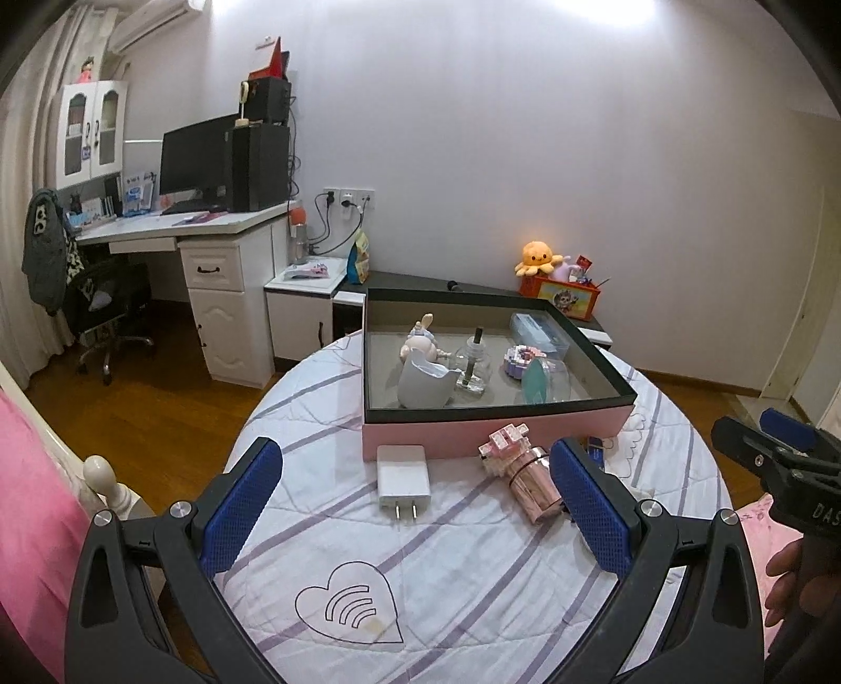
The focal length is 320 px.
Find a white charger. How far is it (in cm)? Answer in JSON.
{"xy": [402, 479], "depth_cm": 23.2}
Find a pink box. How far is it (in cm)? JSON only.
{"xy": [494, 429], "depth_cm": 26.1}
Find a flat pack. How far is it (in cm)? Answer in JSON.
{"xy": [539, 329], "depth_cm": 43.3}
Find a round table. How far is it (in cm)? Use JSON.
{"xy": [473, 579], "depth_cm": 17.9}
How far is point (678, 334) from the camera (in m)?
1.51
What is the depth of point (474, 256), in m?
1.46
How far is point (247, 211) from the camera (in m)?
1.10
